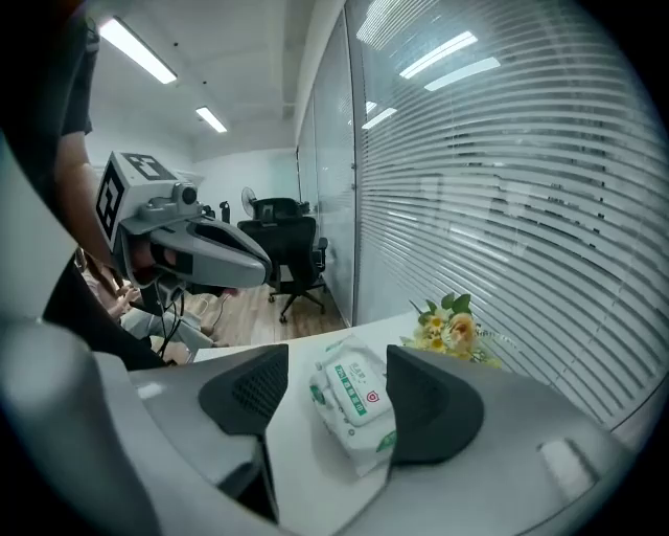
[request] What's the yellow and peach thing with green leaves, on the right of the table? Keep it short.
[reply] a bunch of flowers
[request] Find the distance between the wet wipes pack at x=355, y=404 and the camera.
[reply] Looking through the camera, the wet wipes pack at x=355, y=404 is about 0.176 meters away.
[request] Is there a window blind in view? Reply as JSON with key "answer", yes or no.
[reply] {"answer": "yes"}
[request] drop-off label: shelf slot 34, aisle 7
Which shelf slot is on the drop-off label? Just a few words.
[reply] slot 34
[request] Estimate depth: the surface at x=344, y=232.
[reply] In this image, the depth of the surface at x=344, y=232 is roughly 1.086 meters.
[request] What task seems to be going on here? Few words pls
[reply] gripping a pack on the table
